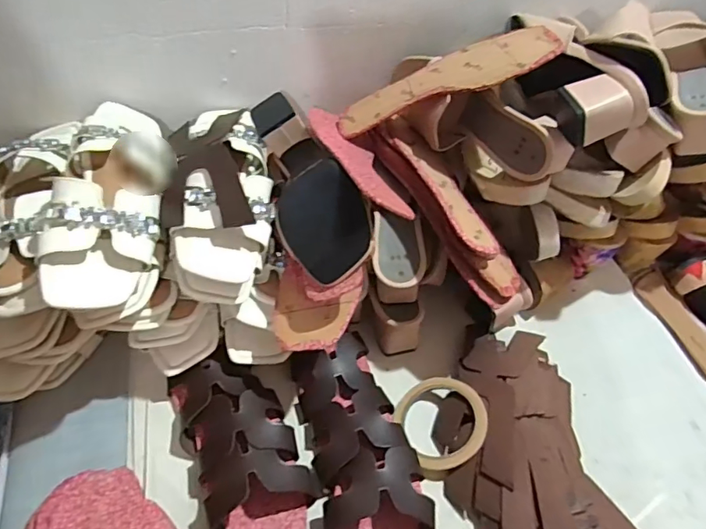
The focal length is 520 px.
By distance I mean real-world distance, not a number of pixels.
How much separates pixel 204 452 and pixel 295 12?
0.474m

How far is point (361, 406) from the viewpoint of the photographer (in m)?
0.547

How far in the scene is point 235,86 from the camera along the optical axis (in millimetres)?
621

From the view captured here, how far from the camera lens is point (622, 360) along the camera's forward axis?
653 mm

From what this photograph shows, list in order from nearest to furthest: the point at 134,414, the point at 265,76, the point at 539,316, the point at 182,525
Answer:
the point at 182,525
the point at 134,414
the point at 265,76
the point at 539,316

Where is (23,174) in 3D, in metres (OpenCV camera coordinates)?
(-0.354, -0.097, 0.546)

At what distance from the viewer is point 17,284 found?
0.445m

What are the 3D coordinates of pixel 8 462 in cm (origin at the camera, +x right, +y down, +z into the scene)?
(-34.6, 19.8, 52.1)

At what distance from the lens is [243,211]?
47.6cm

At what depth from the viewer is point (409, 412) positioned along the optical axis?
1.983 feet

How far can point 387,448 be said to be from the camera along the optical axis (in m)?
0.516

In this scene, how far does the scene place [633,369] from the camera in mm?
648

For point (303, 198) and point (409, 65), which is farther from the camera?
point (409, 65)

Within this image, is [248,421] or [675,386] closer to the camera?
[248,421]

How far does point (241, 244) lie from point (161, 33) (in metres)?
0.259

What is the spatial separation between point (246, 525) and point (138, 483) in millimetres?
117

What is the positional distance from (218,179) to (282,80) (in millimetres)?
193

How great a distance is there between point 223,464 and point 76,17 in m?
0.464

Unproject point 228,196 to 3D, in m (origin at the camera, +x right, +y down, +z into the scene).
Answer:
(-0.118, -0.065, 0.484)

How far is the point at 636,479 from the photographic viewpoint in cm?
56.4

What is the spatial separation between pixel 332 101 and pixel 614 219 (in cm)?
37.4

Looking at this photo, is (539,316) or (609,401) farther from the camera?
(539,316)

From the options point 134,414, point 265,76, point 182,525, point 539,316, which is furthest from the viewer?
point 539,316
